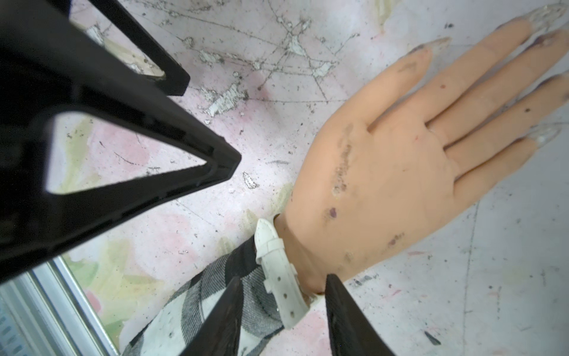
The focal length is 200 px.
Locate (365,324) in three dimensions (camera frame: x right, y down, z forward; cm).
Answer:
(2.8, 4.6, 6.6)

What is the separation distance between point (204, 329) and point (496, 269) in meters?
0.181

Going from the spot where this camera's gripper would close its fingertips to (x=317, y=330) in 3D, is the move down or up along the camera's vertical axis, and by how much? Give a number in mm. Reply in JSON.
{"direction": "down", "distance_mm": 64}

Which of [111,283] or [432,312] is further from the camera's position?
[111,283]

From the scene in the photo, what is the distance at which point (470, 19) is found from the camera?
0.405 feet

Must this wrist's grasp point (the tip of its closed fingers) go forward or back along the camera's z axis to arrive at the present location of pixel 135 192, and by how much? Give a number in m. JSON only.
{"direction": "back", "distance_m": 0.025}

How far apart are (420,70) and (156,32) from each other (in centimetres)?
19.2

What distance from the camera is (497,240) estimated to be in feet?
0.428

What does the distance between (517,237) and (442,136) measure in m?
0.087

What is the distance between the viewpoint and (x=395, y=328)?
14.6 centimetres

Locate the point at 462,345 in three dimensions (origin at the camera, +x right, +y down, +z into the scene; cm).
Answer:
(12.6, 11.2, 13.9)

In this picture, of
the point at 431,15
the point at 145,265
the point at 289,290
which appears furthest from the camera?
the point at 145,265

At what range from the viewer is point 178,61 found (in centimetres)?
16.1

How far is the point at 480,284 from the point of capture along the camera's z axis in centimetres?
13.4

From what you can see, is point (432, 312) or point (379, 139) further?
point (432, 312)

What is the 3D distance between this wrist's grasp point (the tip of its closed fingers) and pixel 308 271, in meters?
0.018

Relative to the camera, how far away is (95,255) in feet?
0.627

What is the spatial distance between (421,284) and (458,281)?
2.3 centimetres

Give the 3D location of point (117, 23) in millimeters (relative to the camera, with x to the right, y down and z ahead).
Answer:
(-82, -70, 99)

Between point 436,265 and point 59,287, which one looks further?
point 59,287

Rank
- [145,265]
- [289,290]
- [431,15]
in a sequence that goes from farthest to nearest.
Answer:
[145,265]
[431,15]
[289,290]

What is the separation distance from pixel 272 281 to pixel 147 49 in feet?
0.443

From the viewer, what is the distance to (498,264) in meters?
0.131

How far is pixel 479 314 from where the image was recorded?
13.6 cm

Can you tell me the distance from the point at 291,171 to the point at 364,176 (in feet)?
0.202

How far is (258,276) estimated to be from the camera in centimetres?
10.6

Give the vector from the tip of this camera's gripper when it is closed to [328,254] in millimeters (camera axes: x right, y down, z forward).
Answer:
(24, -11, 10)
